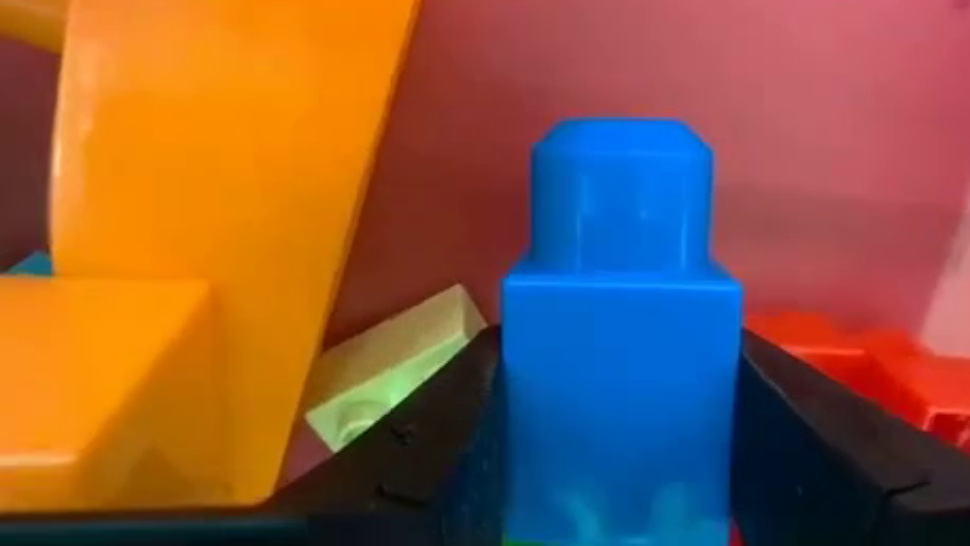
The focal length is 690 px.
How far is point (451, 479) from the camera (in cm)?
6.4
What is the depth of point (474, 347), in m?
0.096
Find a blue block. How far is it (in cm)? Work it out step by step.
Position in the image: (625, 304)
Edge pixels: (504, 335), (739, 335)
Apparent size = 739 - 504 = 235 px
True size ≈ 3.0 cm
Depth = focal length · true size / apparent size = 690 · 3.0 / 235 = 8.8 cm
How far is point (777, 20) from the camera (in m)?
0.127
